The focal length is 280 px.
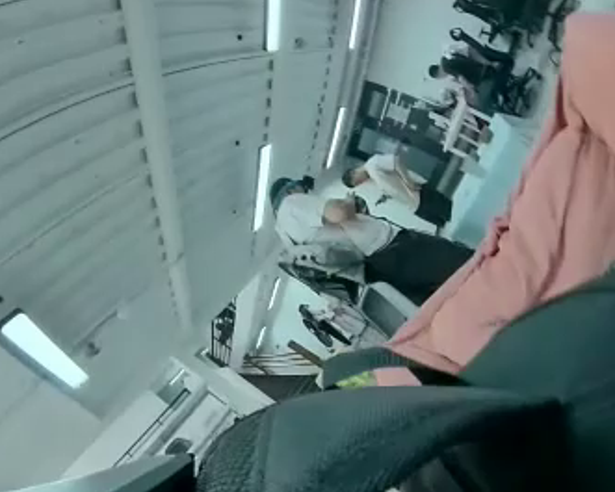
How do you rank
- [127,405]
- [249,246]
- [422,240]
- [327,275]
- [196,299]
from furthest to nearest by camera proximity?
[249,246]
[196,299]
[127,405]
[327,275]
[422,240]

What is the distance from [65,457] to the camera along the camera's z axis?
2090 mm

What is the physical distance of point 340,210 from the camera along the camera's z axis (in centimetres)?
133.3

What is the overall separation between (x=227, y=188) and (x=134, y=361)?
2640 millimetres

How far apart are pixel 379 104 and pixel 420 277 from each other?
5.662 metres

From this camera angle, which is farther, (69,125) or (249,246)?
(249,246)

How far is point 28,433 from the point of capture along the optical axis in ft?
4.931

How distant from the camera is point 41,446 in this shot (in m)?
1.687

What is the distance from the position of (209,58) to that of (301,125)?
2.607 m

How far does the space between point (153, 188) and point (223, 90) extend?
1265 millimetres

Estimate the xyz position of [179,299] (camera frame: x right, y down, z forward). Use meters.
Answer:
(-1.678, 0.679, 3.450)

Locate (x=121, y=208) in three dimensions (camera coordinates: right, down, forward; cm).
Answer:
(-152.2, -39.5, 209.0)

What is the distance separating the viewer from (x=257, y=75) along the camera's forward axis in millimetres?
3202

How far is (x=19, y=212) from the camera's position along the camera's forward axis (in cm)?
122.1

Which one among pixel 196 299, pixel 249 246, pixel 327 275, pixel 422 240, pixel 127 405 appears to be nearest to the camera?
pixel 422 240

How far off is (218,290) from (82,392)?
105.97 inches

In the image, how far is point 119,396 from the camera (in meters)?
2.850

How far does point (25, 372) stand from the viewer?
51.44 inches

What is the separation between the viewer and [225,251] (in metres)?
4.222

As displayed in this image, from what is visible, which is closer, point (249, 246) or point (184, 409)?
point (184, 409)

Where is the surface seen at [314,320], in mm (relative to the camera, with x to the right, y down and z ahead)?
(201, 1563, 6084)

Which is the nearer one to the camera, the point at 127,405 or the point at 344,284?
the point at 344,284

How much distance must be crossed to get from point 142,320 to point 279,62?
143.16 inches
